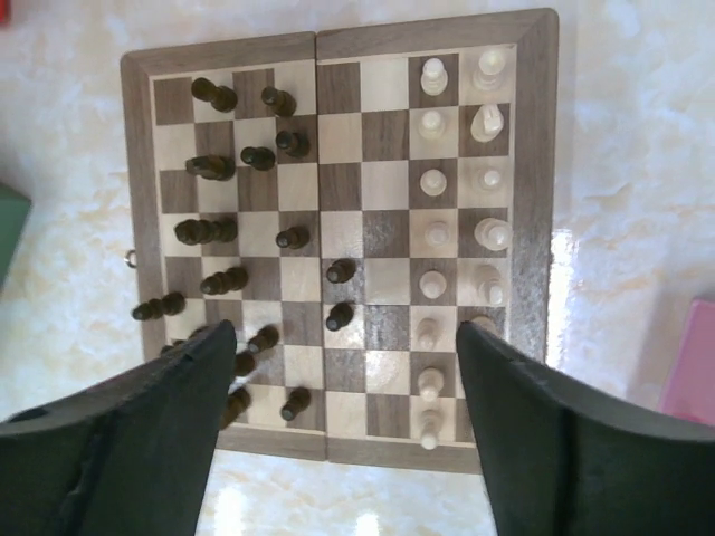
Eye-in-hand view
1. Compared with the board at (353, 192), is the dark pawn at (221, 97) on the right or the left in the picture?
Left.
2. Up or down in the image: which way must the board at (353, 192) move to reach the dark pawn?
Up.
